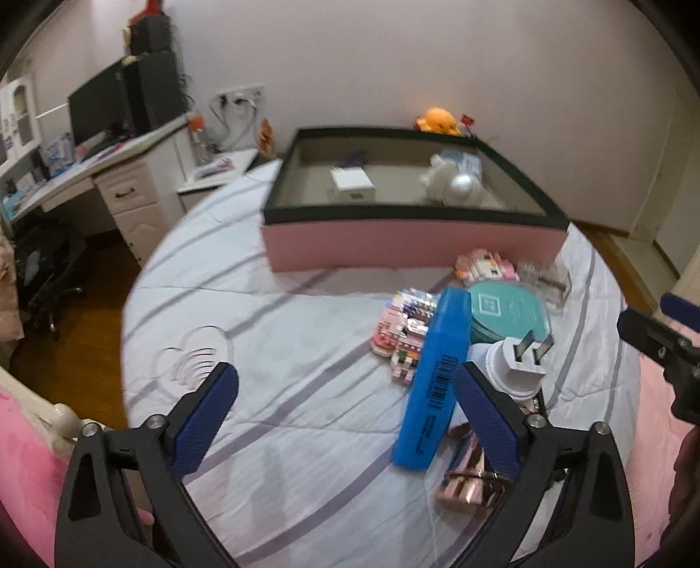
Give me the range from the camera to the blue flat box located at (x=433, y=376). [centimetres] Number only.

12.8

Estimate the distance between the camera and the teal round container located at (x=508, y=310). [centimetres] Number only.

15.5

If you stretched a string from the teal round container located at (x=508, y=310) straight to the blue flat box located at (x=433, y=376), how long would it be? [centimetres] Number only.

7.4

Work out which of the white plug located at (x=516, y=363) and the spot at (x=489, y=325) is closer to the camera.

white plug located at (x=516, y=363)

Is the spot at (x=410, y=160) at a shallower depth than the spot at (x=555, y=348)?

no

